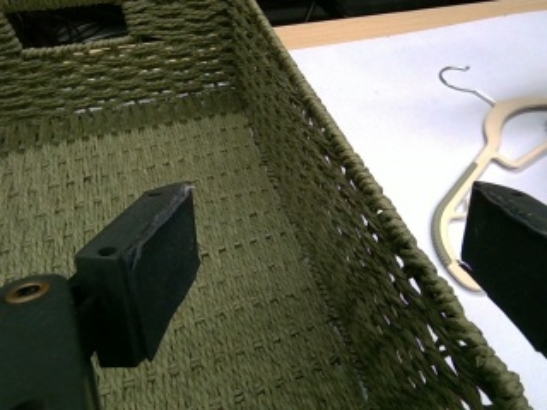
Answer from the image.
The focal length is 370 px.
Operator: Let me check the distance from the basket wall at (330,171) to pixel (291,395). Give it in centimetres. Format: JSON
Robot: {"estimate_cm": 12.8}
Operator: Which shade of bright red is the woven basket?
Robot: The basket is green, not red.
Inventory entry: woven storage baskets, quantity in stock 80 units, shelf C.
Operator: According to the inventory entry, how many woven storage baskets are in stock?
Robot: 80 units
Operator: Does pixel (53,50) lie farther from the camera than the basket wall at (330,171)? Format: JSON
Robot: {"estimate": true}
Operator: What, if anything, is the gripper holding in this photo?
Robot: The gripper is holding nothing, as its jaws are open.
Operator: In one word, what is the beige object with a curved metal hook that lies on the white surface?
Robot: Hanger
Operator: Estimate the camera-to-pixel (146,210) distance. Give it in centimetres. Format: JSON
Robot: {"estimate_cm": 9.0}
